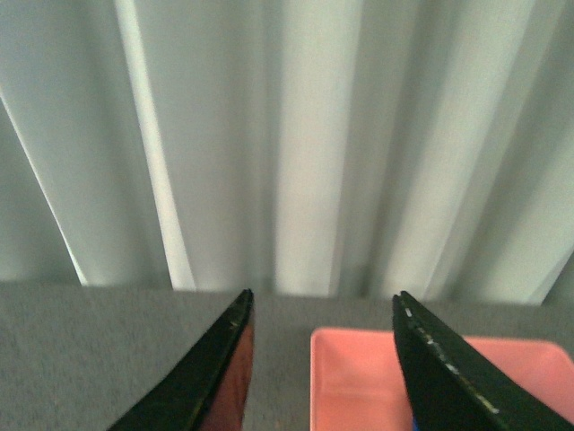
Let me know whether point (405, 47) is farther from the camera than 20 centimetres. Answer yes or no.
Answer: yes
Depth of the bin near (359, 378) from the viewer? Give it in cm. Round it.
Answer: 41 centimetres
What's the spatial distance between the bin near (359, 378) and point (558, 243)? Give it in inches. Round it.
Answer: 12 inches
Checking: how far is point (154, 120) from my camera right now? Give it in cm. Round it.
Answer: 38 centimetres
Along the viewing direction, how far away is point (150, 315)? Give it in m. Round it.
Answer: 0.51 metres
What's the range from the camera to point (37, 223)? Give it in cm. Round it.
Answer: 53 centimetres
